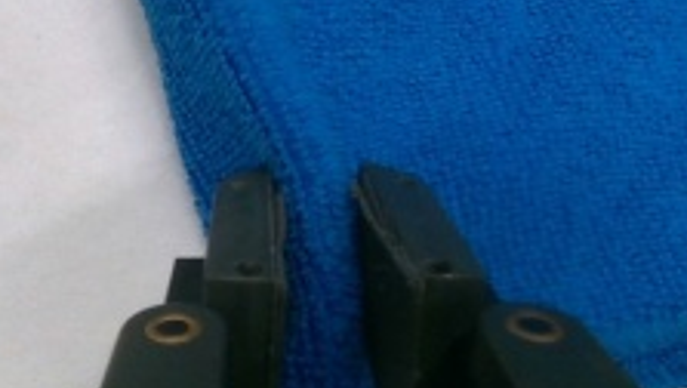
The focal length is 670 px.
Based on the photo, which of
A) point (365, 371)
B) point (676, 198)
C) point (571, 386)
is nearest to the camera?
point (571, 386)

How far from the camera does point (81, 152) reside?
0.114 metres

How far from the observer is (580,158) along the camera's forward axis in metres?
0.112

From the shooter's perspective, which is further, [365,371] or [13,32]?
[13,32]

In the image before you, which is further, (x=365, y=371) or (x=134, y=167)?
(x=134, y=167)

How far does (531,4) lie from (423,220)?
5.7cm

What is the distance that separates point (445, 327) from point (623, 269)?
0.148ft

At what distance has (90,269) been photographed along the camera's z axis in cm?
10.8

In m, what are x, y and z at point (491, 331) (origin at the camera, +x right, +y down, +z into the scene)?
(0.014, 0.014, 0.070)

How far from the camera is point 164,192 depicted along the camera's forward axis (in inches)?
4.52

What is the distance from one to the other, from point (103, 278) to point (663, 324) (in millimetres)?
87

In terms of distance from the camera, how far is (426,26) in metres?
0.116

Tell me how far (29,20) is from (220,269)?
0.076 meters

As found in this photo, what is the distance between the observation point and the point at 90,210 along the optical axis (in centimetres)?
11.1

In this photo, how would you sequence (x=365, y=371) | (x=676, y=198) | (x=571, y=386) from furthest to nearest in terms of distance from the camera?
(x=676, y=198), (x=365, y=371), (x=571, y=386)

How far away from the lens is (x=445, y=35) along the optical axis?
116mm

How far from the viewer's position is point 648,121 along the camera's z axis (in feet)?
0.386

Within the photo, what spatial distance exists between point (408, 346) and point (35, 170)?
0.073 meters

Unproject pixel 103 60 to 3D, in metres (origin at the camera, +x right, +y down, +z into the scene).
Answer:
(-0.045, -0.025, 0.120)

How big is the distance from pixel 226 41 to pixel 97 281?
0.045 metres

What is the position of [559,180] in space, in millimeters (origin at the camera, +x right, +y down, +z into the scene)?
(33, -2, 110)

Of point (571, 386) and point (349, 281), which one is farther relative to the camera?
point (349, 281)

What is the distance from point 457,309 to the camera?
75 mm
